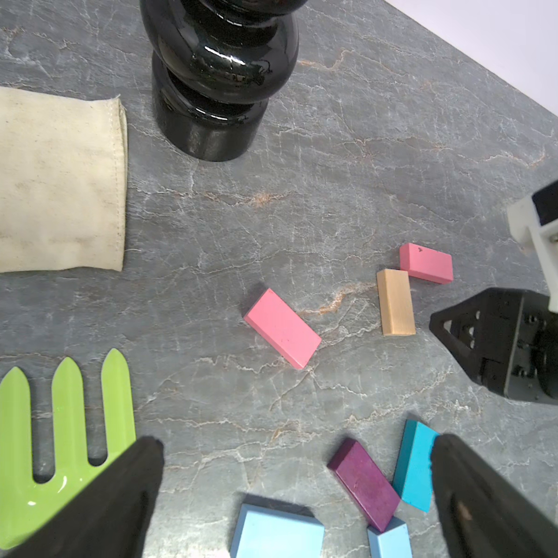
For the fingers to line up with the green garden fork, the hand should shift 15 cm left.
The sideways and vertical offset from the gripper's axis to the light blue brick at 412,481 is 10 cm right and 17 cm down.
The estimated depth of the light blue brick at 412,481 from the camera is 26 cm.
